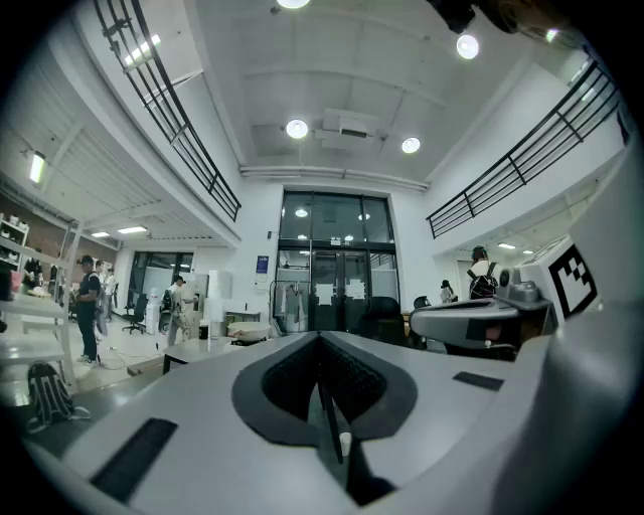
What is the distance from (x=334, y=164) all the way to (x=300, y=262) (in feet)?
10.676

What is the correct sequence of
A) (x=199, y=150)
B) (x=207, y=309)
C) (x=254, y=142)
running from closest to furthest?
(x=199, y=150)
(x=207, y=309)
(x=254, y=142)

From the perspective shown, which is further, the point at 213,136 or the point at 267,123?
the point at 267,123

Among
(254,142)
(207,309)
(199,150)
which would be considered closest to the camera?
(199,150)

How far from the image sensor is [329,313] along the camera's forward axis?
3613 millimetres

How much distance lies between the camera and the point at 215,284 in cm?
298.7

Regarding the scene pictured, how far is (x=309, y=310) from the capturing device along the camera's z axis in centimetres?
359.4

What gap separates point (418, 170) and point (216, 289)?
22.409 feet

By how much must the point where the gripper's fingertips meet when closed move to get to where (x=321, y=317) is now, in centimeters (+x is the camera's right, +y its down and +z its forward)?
(9.4, 140.1, 346.1)

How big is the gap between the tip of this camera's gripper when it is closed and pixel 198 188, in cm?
277.3

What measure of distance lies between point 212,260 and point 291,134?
3.701 meters

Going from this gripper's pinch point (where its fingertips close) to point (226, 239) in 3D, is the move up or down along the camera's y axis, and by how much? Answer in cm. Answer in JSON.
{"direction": "up", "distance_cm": 45.8}

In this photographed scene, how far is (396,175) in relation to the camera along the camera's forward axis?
437.9cm

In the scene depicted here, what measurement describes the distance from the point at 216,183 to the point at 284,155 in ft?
8.712

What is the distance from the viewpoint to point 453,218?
10.822 feet

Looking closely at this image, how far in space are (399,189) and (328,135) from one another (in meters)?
2.944

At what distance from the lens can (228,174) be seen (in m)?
3.260

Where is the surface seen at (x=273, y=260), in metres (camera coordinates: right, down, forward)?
(-1.078, 0.046, 3.624)

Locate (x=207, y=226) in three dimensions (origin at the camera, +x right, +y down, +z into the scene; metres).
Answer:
(-1.979, -0.569, 2.374)

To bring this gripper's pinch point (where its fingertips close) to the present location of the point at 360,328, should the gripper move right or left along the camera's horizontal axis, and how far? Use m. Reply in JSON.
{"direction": "right", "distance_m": 0.326}

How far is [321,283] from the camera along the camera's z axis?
380.3 cm

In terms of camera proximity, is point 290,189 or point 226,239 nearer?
point 226,239

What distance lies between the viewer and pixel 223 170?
9.834ft

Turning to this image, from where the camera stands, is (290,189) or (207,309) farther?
(290,189)

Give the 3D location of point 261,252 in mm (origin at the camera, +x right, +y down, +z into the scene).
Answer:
(-1394, -129, 3637)

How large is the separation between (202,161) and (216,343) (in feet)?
9.812

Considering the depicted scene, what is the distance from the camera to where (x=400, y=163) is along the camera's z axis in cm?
417.7
